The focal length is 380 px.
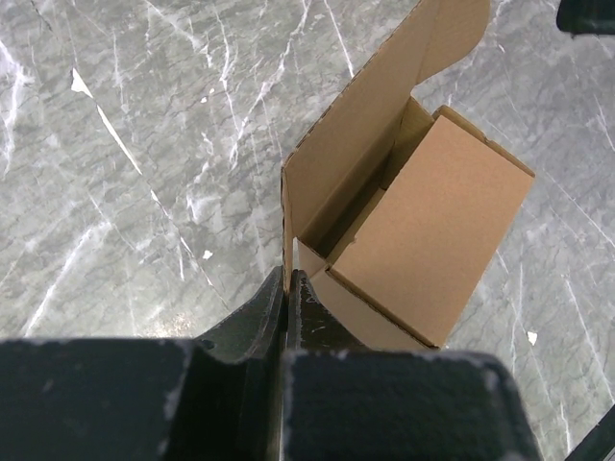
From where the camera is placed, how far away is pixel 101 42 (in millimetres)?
289

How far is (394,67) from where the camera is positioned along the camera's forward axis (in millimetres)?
149

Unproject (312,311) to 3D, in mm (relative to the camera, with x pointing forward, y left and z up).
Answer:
(99, -2, -21)

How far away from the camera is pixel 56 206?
0.25 m

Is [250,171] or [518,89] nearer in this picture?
[250,171]

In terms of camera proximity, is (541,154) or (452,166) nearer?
(452,166)

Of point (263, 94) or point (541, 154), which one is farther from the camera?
point (541, 154)

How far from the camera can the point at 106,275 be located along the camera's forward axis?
0.798 ft

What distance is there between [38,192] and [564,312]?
39.2 cm

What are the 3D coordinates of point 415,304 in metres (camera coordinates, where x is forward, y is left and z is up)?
(0.162, -0.047, -0.031)

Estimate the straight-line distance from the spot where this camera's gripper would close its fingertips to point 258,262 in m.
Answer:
0.12

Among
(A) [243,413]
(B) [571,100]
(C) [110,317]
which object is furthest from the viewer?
(B) [571,100]

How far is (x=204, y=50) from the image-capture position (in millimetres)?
301

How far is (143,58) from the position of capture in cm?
29.1

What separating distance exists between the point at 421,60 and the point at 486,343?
20.2cm

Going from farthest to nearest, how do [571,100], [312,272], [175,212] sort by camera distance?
1. [571,100]
2. [175,212]
3. [312,272]

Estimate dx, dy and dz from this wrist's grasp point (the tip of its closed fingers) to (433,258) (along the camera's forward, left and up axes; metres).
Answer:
(0.020, -0.063, 0.006)

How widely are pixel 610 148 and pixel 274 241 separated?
32.0 centimetres

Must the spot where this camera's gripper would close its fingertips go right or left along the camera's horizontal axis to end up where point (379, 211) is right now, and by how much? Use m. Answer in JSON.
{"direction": "right", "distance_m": 0.039}

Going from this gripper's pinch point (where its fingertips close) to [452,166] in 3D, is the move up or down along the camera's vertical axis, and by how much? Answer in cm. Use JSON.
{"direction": "up", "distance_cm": 5.0}

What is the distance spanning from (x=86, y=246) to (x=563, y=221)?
0.36m

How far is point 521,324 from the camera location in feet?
0.92

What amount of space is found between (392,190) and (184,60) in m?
0.22

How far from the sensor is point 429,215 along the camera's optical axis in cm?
17.5

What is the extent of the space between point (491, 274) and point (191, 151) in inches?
9.61

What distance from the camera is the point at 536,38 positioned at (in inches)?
14.31

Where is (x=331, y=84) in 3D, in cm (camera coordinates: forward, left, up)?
(31.1, -2.1, 12.3)
